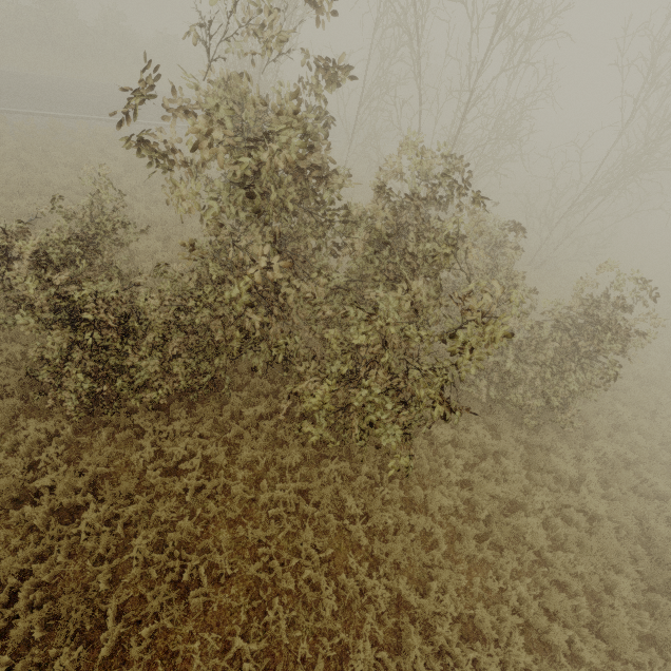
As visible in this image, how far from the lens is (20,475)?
21.2 feet

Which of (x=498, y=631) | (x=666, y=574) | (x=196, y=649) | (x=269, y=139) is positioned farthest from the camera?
(x=666, y=574)

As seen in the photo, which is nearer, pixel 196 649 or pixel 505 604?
pixel 196 649

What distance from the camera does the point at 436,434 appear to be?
9.36 m

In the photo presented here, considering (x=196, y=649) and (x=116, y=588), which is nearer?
(x=196, y=649)

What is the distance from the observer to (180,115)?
5.39m

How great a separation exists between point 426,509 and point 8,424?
962 cm

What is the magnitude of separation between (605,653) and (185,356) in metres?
10.2

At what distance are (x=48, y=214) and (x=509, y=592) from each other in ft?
59.9

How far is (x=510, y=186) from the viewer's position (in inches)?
1108

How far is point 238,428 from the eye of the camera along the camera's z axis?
8.29 metres

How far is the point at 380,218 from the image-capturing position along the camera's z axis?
18.2ft

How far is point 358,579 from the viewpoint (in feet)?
22.4

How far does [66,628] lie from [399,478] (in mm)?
6808

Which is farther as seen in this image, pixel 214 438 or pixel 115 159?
pixel 115 159

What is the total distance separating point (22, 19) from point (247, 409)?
34951 millimetres

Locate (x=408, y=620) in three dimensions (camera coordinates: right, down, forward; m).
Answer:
(1.39, 5.42, 6.41)

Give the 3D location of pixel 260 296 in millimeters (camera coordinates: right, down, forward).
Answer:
(-1519, -775, 6793)

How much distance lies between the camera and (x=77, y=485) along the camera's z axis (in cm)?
662

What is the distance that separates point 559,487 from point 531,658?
450 centimetres

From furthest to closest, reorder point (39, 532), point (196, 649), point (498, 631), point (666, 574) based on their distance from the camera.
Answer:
point (666, 574) → point (498, 631) → point (39, 532) → point (196, 649)
